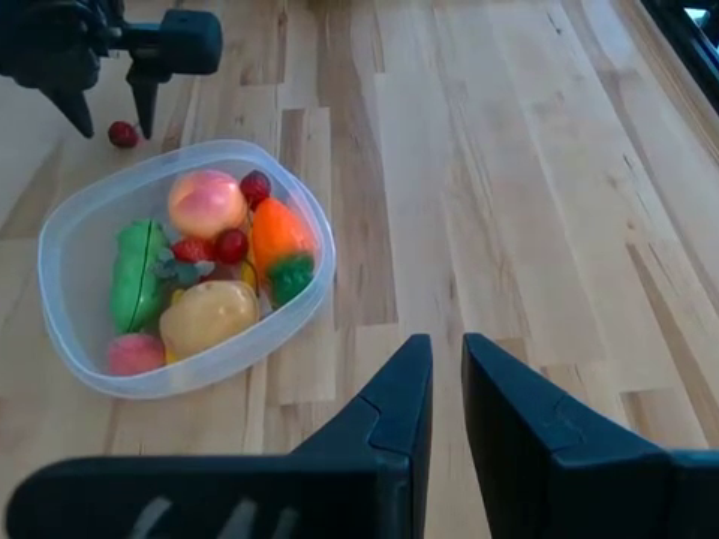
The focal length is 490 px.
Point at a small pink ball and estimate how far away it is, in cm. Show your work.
Pixel: (135, 351)
Endpoints: (107, 354), (164, 354)
Span in the image = 164 − 107 = 57 px
Physical span ≈ 3.3 cm
Distance = focal length × physical span ÷ span in the image = 490 × 3.3 ÷ 57 = 28.4 cm
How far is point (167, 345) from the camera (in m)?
0.288
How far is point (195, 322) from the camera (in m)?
0.281
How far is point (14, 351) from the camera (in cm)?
31.6
